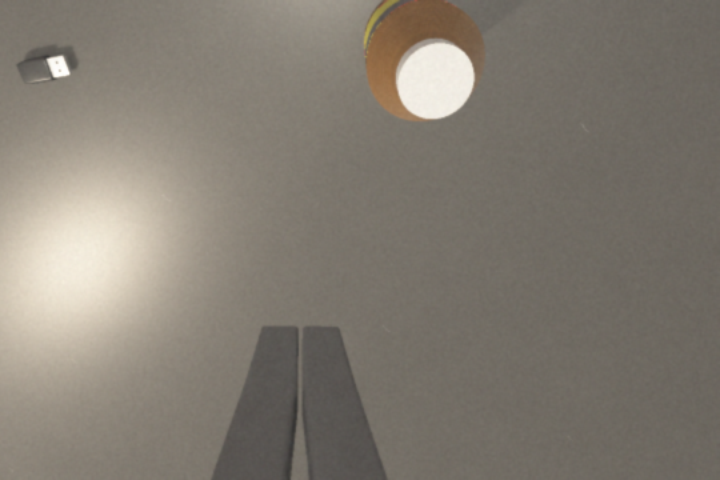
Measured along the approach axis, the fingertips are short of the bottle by 13.0 cm.
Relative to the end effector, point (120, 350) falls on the left.
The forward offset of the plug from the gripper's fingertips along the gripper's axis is 26.2 cm.
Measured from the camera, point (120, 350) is 46.8 cm away.
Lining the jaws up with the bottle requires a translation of 4.8 cm to the right and 3.4 cm up.
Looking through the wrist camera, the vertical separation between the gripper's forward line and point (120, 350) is 24.7 cm down.
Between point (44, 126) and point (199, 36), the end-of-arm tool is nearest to point (199, 36).
